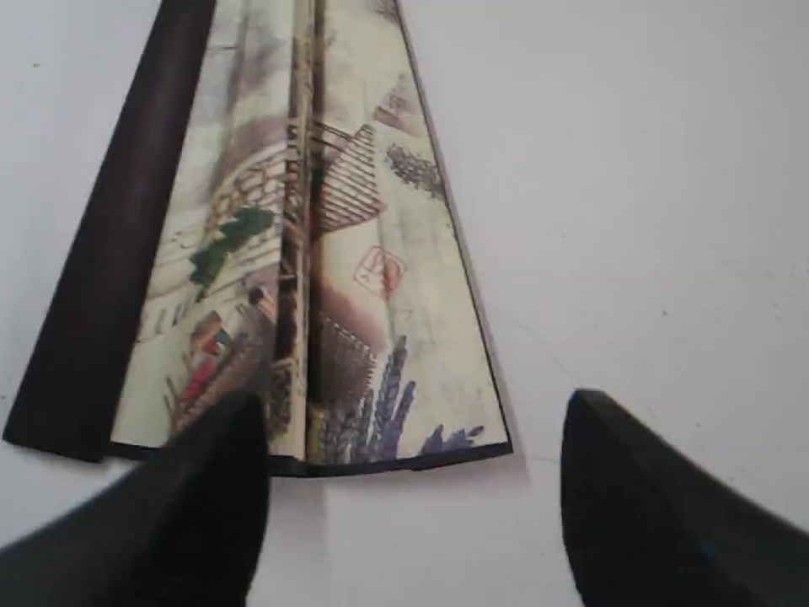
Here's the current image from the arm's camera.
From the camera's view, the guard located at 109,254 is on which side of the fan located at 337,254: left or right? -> left
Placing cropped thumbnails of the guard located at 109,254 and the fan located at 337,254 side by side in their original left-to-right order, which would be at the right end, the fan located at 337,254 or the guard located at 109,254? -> the fan
